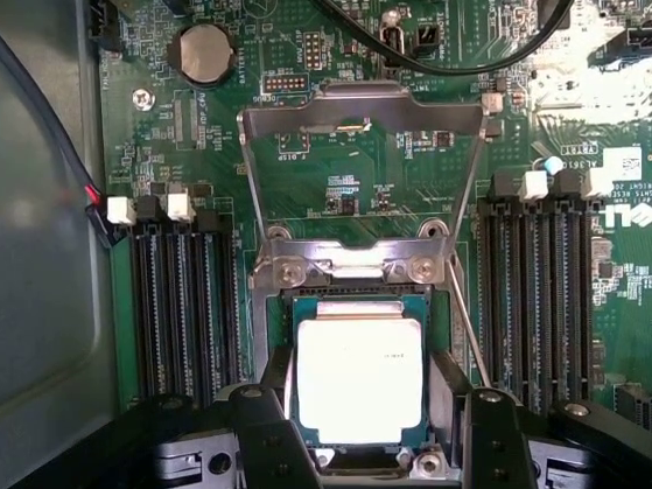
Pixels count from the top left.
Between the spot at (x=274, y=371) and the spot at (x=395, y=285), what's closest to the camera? the spot at (x=274, y=371)
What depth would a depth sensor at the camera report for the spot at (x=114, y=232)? 16.0 cm
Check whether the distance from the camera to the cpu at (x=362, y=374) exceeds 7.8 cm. yes
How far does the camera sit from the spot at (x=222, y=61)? 16.1 cm
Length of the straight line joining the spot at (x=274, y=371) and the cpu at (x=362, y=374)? 2.9 cm
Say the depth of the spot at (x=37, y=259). 13.6 cm
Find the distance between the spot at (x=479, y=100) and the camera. 16.1 cm
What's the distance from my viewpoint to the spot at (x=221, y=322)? 16.8 cm
